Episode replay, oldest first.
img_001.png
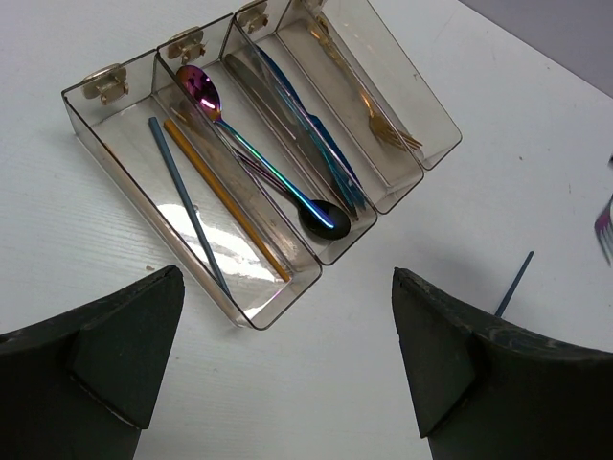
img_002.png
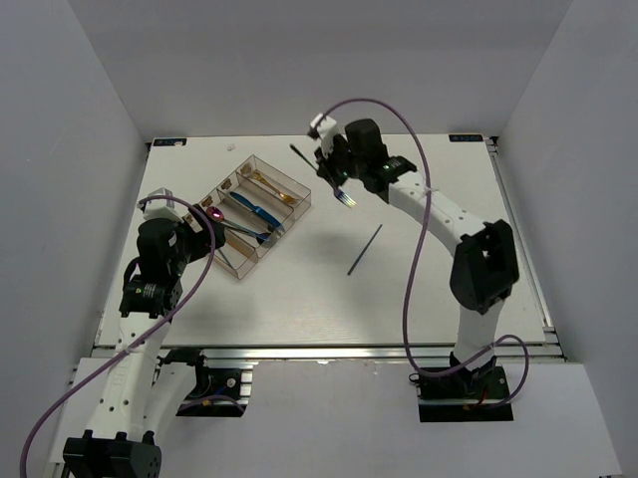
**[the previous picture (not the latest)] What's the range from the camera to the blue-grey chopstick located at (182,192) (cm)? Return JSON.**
{"answer_cm": 34.0}

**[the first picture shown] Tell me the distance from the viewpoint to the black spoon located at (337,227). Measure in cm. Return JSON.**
{"answer_cm": 38.6}

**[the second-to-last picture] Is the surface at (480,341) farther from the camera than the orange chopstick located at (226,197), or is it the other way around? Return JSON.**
{"answer": "orange chopstick located at (226,197)"}

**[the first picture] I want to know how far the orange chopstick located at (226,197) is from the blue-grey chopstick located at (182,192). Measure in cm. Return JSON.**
{"answer_cm": 4.0}

